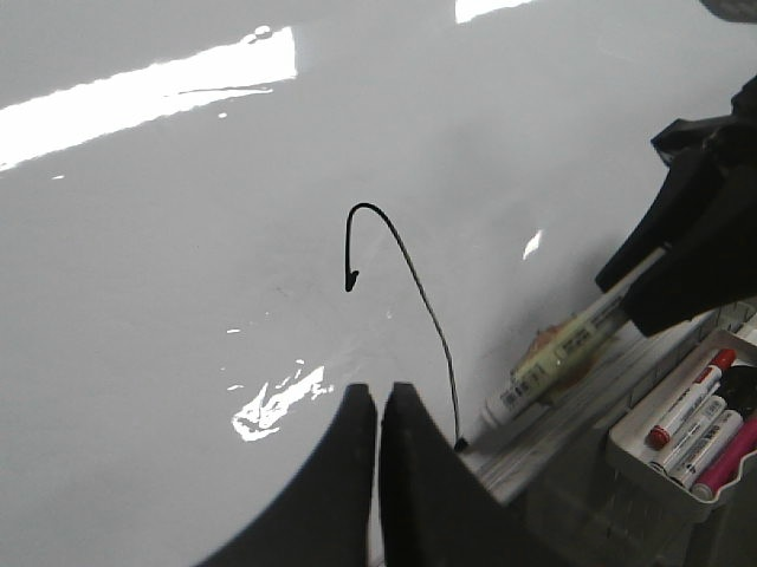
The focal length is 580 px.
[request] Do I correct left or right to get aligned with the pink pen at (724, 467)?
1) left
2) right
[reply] 2)
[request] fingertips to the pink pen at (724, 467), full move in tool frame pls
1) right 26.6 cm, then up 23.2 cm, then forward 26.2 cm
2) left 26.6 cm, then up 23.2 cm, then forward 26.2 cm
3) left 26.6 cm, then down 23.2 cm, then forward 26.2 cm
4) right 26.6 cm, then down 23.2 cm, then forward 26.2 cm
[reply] 4)
